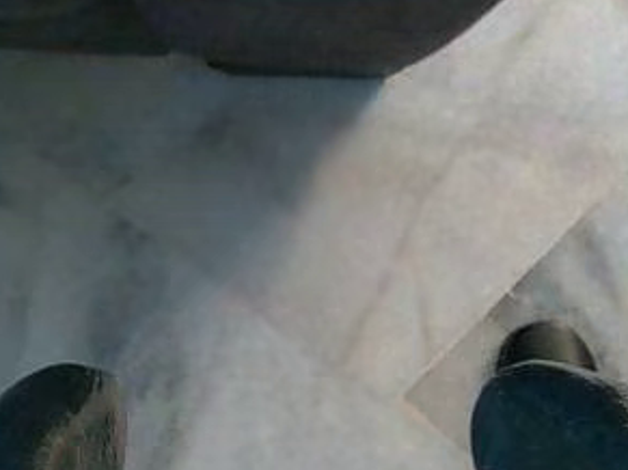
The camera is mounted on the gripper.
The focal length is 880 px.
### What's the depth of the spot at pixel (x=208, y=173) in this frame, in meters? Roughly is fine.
0.67 meters

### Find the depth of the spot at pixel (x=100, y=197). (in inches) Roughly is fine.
27 inches

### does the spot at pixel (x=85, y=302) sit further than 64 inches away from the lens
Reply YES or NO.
NO

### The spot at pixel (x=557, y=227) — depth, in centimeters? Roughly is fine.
65 centimeters

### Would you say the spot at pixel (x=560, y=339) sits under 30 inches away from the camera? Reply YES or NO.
YES

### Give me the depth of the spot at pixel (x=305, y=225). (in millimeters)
660 millimeters

